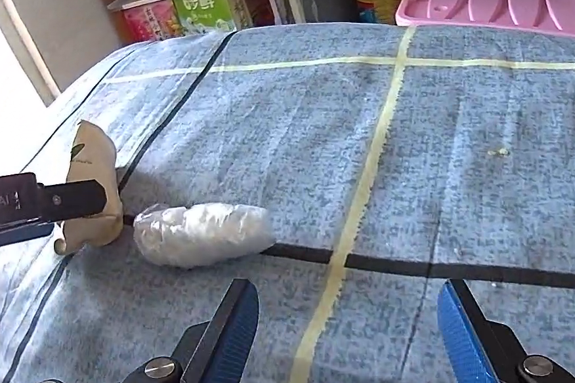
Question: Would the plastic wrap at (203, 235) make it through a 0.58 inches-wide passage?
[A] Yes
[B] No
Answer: B

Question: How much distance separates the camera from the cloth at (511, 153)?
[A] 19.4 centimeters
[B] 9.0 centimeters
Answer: A

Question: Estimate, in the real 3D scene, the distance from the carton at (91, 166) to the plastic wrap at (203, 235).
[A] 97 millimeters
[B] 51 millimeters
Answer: A

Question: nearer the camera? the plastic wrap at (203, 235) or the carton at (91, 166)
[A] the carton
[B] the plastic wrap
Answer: B

